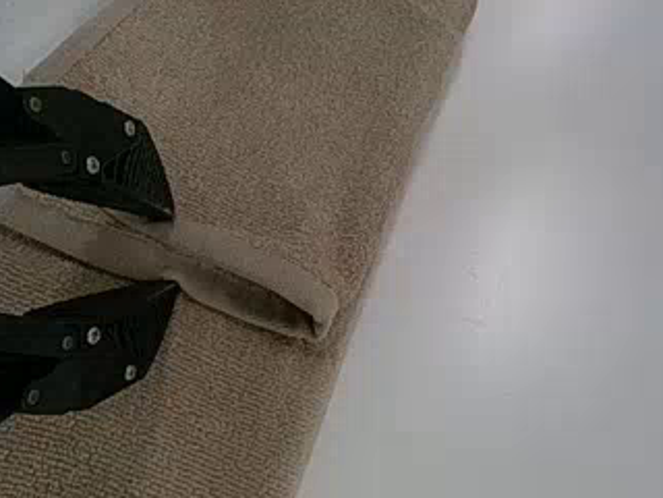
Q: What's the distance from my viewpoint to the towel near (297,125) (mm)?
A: About 240 mm from the camera.
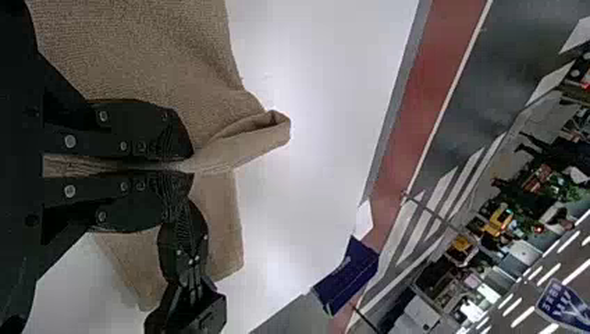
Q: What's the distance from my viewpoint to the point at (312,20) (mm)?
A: About 351 mm from the camera.
